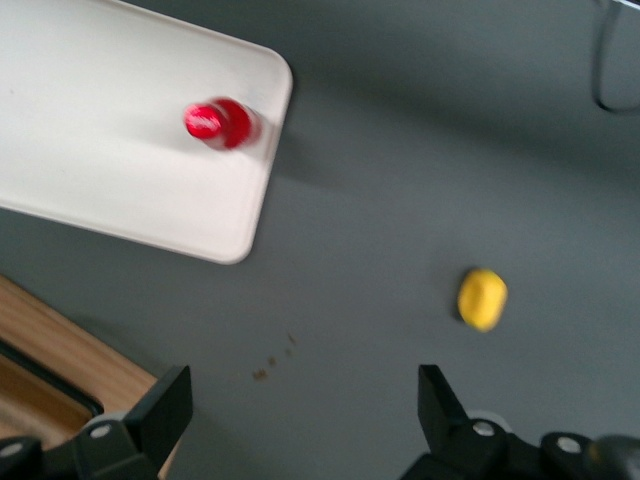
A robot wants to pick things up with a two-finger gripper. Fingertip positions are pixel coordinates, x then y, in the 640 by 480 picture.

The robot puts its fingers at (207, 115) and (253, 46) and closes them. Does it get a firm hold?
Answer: No

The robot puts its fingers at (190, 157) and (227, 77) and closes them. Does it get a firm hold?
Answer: Yes

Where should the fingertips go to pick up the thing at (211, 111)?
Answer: [[192, 155], [237, 89]]

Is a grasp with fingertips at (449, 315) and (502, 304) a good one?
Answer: Yes

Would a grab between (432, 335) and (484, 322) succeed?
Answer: No

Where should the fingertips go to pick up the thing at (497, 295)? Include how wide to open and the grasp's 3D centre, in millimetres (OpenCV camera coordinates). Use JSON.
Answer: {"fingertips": [[447, 307], [506, 297]], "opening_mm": 85, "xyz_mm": [213, 86, 538]}

